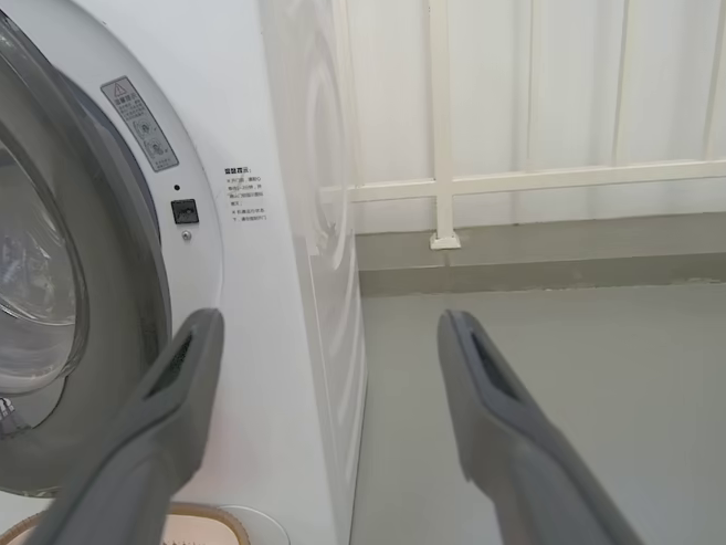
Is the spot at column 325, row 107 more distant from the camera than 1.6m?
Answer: nope
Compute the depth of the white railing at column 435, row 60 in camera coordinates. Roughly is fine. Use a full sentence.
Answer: The estimated depth of the white railing at column 435, row 60 from the camera is 1.3m.
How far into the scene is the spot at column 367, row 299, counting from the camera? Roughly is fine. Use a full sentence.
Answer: The spot at column 367, row 299 is at a depth of 1.4m.
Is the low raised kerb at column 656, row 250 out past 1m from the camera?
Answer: yep
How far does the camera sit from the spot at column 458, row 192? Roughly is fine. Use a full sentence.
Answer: By my estimate, the spot at column 458, row 192 is 1.4m from the camera.
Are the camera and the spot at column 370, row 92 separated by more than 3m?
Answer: nope
